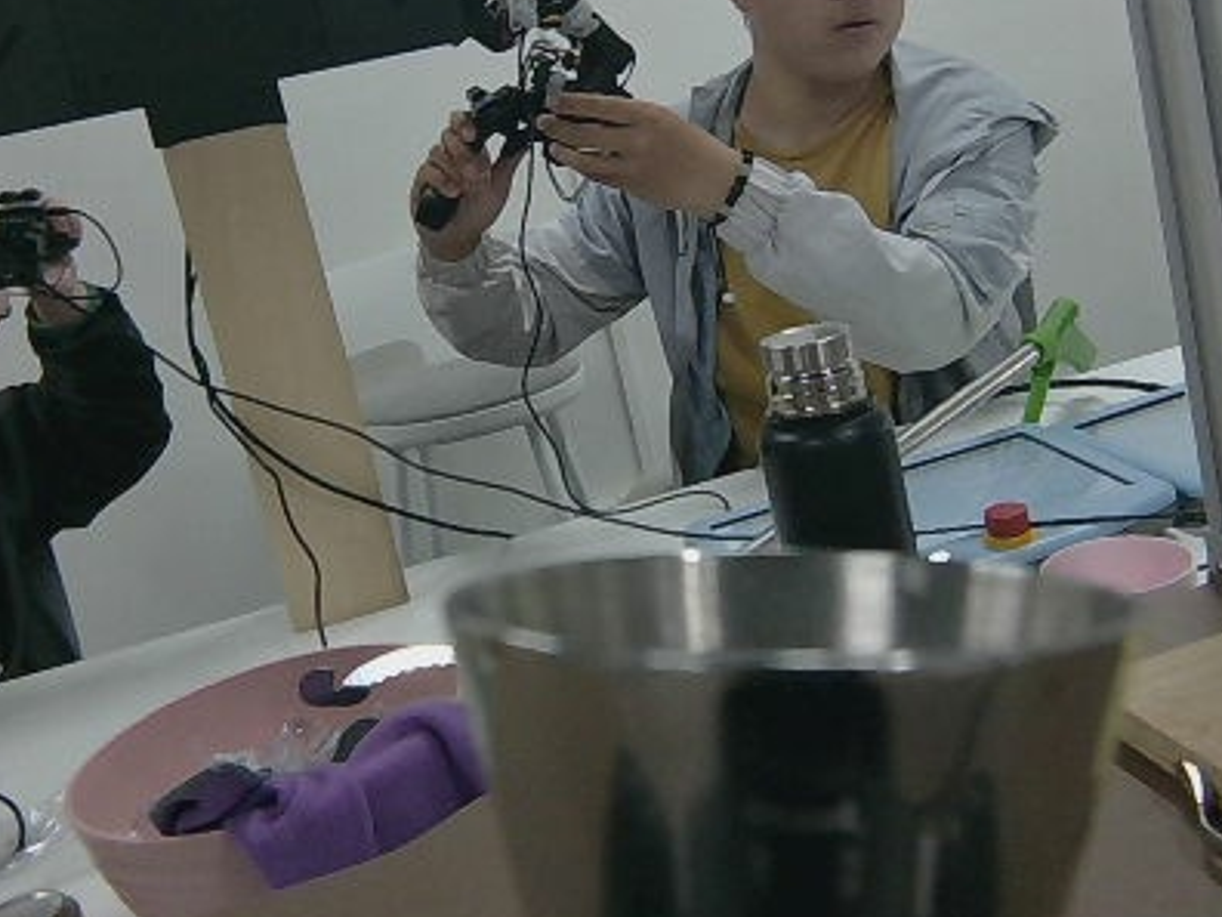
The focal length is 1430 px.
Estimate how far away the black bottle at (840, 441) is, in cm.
71.5
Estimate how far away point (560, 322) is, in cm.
155.9
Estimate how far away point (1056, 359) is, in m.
1.227
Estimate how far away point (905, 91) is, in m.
1.390
